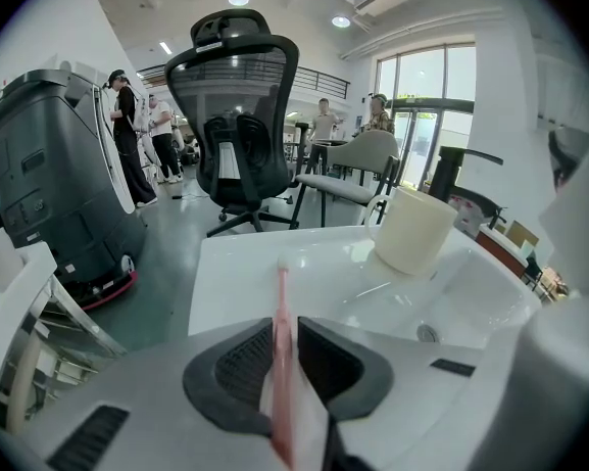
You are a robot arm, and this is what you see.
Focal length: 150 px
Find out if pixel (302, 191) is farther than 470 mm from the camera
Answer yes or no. yes
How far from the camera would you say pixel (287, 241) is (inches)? 7.4 in
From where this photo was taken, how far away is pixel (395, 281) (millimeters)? 156 mm
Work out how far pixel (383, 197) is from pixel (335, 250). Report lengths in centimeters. 8.9 cm
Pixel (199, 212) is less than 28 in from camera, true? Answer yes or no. no
